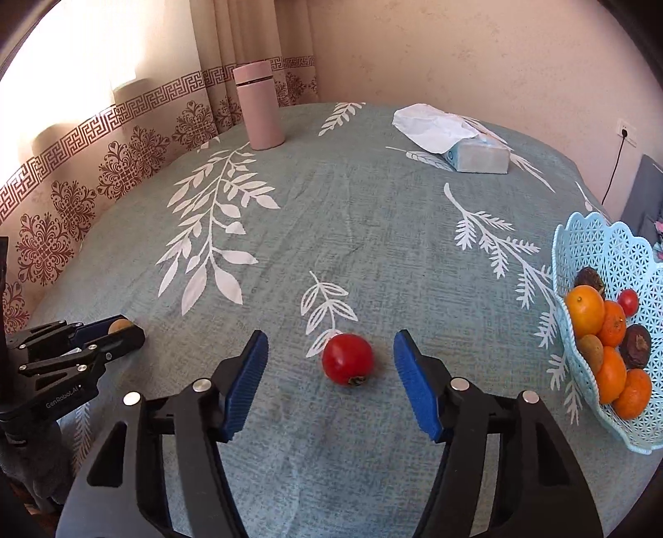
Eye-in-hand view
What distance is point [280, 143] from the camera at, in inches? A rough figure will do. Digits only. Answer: 16
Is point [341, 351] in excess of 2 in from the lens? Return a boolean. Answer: True
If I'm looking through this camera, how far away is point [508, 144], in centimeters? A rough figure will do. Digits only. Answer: 34
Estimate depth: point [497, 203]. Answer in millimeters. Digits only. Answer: 237
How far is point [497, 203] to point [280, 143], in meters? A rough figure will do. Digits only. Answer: 0.36
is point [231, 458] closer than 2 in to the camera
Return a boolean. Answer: False
